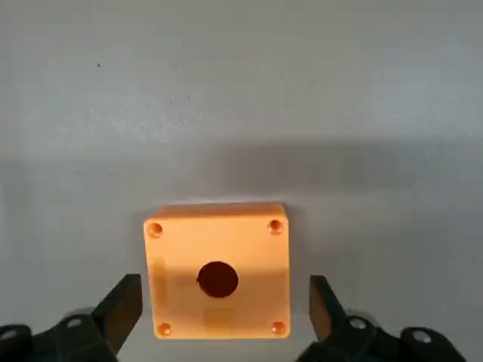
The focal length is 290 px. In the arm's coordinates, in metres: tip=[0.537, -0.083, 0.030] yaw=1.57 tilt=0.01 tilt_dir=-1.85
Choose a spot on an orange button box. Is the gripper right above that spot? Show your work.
Orange button box: at (217, 268)
Spot straight below the gripper: (228, 275)
Gap right in the image ≈ -0.006 m
Gap up in the image ≈ 0.004 m
Image right, in the arm's axes = (cos(yaw), sin(yaw)) = (cos(1.57), sin(1.57)) = (0.001, 1.000)
Image up, in the arm's axes = (-sin(yaw), cos(yaw)) = (-1.000, 0.001)
Move = gap right × image right + gap up × image up = -0.006 × (0.001, 1.000) + 0.004 × (-1.000, 0.001) = (-0.004, -0.006) m
Goal = tip + move = (0.537, -0.083) + (-0.004, -0.006) = (0.533, -0.089) m
Distance to move = √((-0.004)² + (-0.006)²) = 0.007 m
Lined up (within 0.02 m)? 0.007 < 0.02, so yes
